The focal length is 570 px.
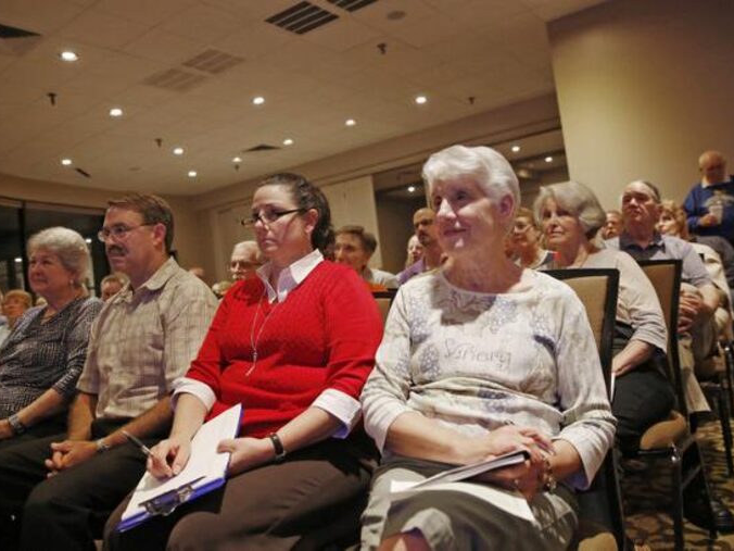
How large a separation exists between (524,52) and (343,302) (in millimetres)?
5975

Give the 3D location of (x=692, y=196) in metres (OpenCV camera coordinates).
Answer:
(2.84, -0.69, 5.09)

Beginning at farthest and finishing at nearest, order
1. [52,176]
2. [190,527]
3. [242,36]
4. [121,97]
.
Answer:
[52,176]
[121,97]
[242,36]
[190,527]

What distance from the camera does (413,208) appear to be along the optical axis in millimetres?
12242

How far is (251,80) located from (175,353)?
206 inches

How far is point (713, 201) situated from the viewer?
4960 millimetres

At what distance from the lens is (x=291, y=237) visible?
165cm

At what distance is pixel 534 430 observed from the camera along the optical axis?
1.09 metres

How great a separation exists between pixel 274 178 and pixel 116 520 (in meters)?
0.99

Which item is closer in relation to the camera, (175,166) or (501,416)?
(501,416)

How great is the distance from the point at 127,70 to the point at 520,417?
5755 millimetres

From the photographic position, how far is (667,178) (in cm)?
551

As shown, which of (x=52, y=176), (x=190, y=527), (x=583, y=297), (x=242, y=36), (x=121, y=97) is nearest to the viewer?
(x=190, y=527)

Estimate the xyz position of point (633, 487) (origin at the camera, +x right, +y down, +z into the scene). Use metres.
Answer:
(1.16, 0.92, 2.52)

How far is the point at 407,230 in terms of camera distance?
11.9 meters

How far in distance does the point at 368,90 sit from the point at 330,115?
96cm

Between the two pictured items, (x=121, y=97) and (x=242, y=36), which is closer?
(x=242, y=36)

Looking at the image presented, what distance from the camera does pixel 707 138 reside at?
5.33 metres

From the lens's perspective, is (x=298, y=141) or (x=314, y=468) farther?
(x=298, y=141)

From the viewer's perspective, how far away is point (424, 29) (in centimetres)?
565

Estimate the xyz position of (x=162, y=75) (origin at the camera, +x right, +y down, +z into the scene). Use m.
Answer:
(-2.14, -2.09, 5.92)

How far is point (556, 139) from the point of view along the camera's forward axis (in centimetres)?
915

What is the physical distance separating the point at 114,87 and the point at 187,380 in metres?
5.47
